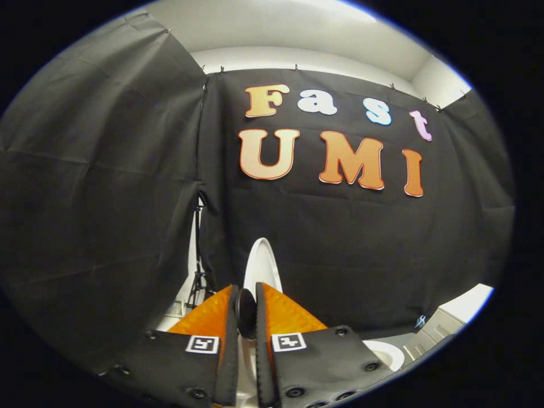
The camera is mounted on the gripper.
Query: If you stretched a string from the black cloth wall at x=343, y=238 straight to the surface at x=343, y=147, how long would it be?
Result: about 22.9 inches
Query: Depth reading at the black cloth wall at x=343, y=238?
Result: about 37.8 inches
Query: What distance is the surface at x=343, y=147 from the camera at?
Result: about 38.1 inches
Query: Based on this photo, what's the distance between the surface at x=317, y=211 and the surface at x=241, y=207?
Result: about 17.1 inches
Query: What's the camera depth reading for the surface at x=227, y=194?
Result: about 43.8 inches
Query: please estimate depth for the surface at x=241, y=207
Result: about 42.3 inches
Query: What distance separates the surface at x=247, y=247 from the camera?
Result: about 42.4 inches
